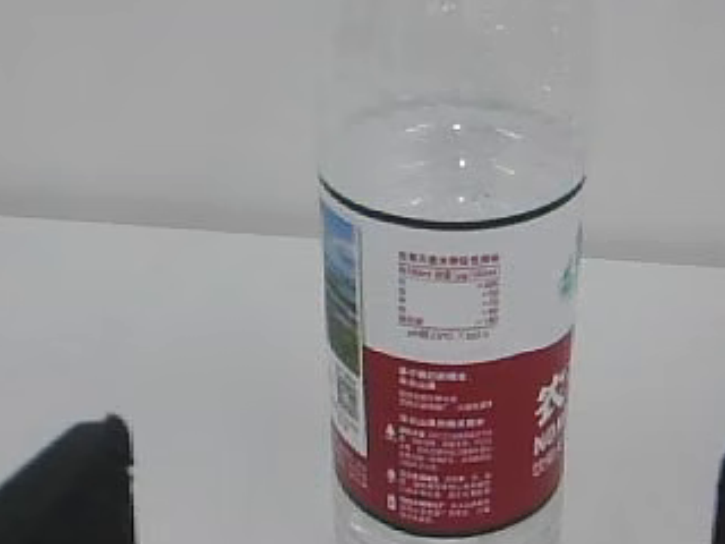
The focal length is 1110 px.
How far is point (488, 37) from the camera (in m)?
0.228
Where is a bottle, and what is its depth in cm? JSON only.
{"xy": [451, 139], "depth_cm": 23.0}
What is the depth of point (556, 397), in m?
0.267
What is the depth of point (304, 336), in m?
0.404
